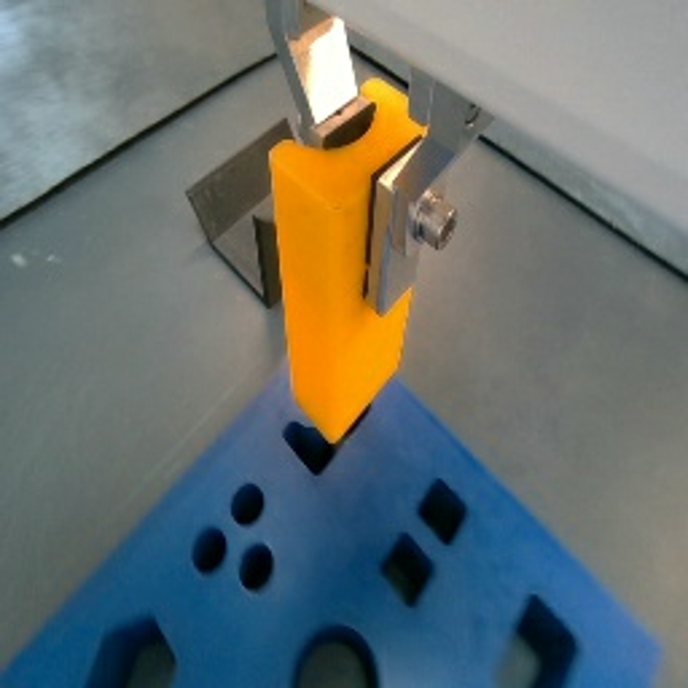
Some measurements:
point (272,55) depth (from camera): 21.0 inches
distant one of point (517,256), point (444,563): point (517,256)
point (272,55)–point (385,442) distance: 17.4 inches
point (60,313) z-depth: 13.7 inches
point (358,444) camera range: 9.9 inches
